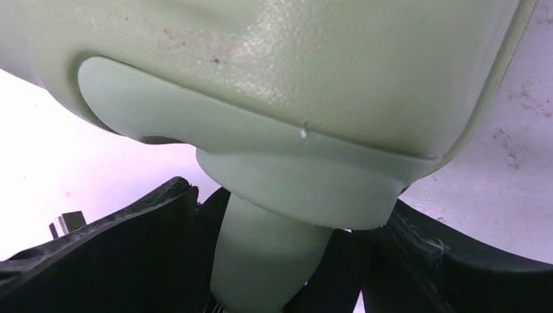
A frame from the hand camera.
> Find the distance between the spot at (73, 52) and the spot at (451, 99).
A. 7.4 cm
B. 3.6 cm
A.
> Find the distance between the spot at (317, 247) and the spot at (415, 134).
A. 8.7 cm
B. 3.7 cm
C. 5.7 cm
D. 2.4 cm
B.
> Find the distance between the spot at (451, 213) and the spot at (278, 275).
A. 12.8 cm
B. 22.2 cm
B.
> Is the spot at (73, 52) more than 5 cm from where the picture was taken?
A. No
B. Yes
B.
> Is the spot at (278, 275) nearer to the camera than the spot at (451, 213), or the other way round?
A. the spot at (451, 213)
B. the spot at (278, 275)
B.
